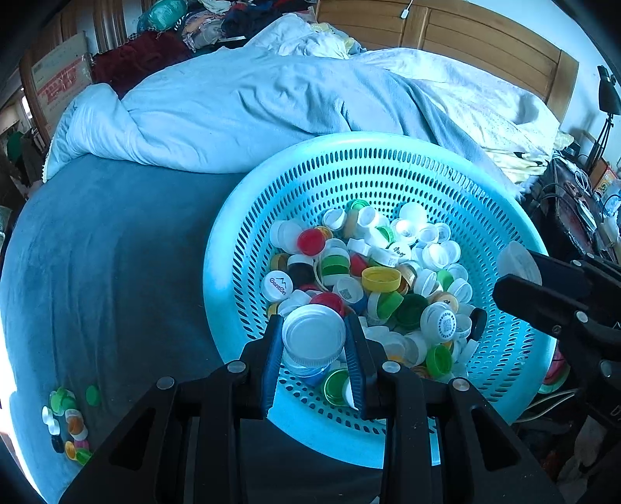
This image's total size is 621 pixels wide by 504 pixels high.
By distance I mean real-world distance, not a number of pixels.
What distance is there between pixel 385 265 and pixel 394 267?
0.01m

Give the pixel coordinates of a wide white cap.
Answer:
(313, 336)

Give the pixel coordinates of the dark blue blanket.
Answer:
(97,271)

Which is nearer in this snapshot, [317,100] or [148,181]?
[317,100]

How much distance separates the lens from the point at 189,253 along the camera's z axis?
308mm

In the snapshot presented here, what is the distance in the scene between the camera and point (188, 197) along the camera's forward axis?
379 mm

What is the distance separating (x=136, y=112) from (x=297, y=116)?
0.55 metres

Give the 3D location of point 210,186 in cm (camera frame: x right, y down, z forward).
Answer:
(-18.3, -13.9, 39.7)

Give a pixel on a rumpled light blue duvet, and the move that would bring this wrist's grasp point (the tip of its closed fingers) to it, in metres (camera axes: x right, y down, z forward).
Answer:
(252, 105), offset (-0.124, -0.370, 0.289)

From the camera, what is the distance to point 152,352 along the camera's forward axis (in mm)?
225

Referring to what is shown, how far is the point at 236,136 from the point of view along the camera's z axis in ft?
1.34

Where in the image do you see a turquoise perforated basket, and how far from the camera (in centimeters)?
(388, 138), 27.5 centimeters

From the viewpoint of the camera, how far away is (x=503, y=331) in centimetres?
19.1

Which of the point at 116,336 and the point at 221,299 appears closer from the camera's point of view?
the point at 221,299

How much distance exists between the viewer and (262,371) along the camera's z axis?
7.8cm

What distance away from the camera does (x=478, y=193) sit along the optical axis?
0.25m

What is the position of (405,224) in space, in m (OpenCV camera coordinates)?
(0.130, -0.051, 0.303)

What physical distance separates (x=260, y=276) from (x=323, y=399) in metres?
0.14

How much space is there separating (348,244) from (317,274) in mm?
50

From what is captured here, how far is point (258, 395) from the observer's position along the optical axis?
6.8 cm

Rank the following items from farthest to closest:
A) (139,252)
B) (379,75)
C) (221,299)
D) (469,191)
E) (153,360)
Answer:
(379,75) → (139,252) → (469,191) → (153,360) → (221,299)
